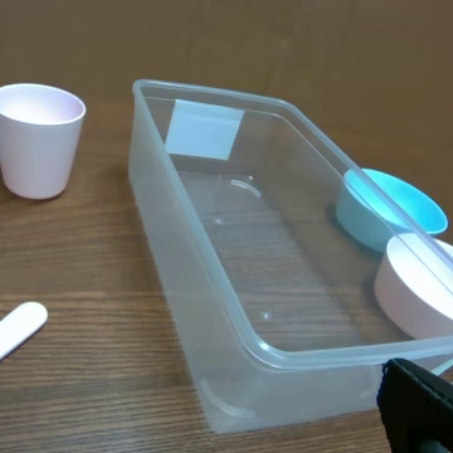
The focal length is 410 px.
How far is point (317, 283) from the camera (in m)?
0.383
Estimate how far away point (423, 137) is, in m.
0.811
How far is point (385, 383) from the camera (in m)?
0.093
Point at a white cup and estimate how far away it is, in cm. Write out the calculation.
Location: (39, 112)
Opposite edges: (37, 84), (37, 198)
Size in pixels = 198 − 84 = 114 px
Actual size ≈ 10.1 cm
Distance from the camera = focal length × actual size ÷ size in pixels = 410 × 10.1 ÷ 114 = 36.3 cm
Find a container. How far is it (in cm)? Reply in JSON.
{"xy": [288, 335], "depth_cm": 32.5}
